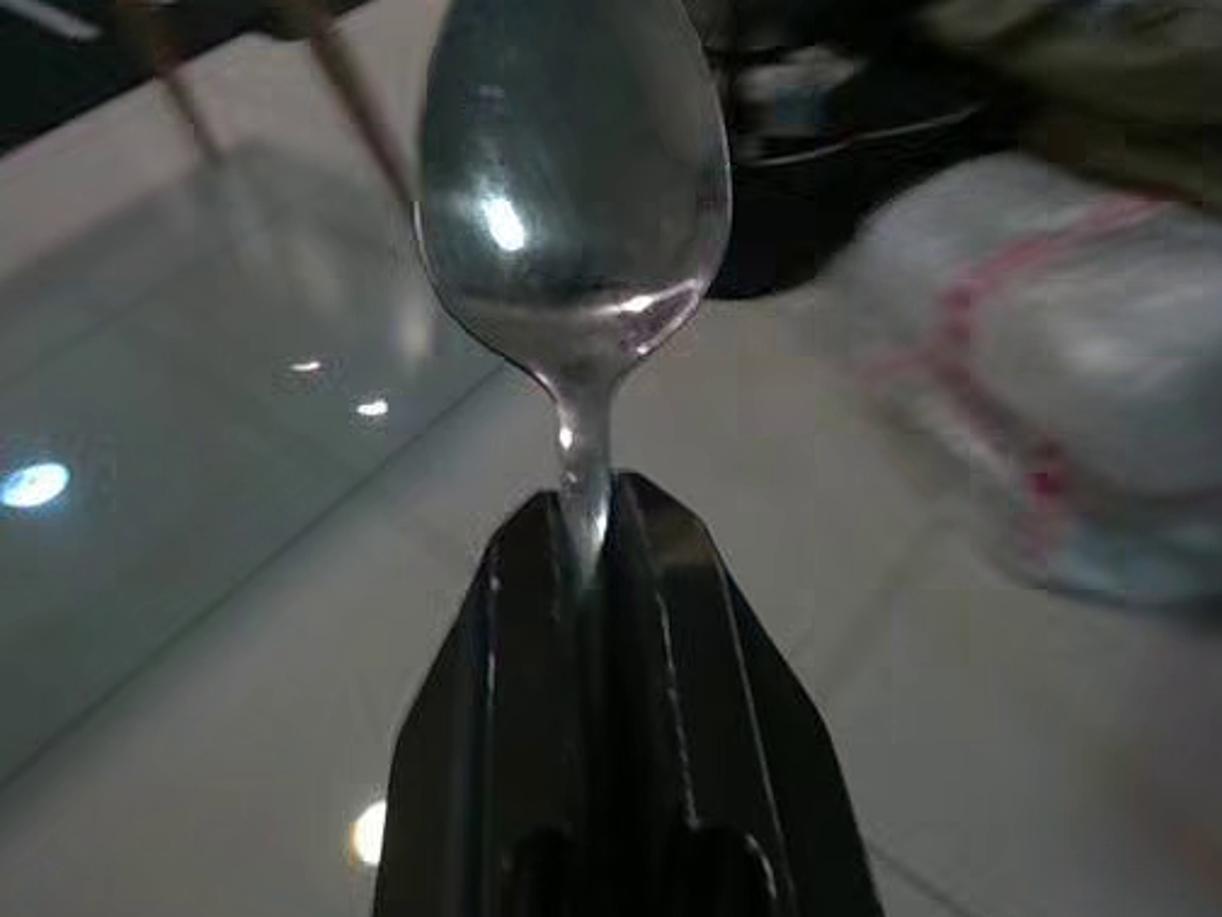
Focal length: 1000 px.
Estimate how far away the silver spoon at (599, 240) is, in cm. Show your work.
Real size ≈ 3.8 cm
Edges: (420, 240), (723, 240)
Size in the image = 723 - 420 = 303 px
Depth = focal length * real size / size in the image = 1000 * 3.8 / 303 = 12.5 cm
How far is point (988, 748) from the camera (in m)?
0.87
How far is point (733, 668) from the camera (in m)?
0.07
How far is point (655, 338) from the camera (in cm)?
12.2
